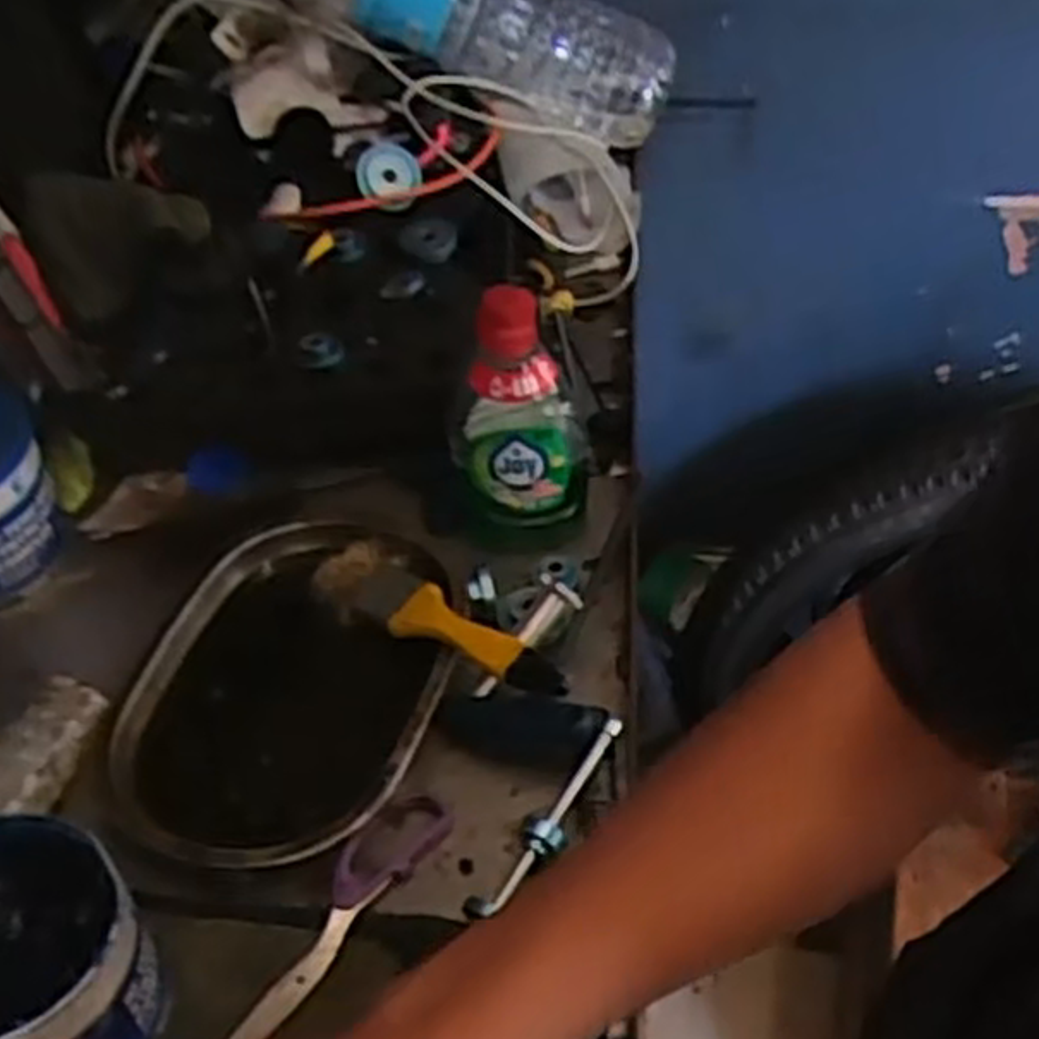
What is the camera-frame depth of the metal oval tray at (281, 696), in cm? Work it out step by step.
Edge pixels: (125, 696), (442, 696)
Physical span across the line of sight ≈ 16.5 cm
Apparent span = 442 - 125 = 317 px
Focal length ≈ 1220 px
Depth = focal length * physical span / apparent span = 1220 * 16.5 / 317 = 63.5 cm
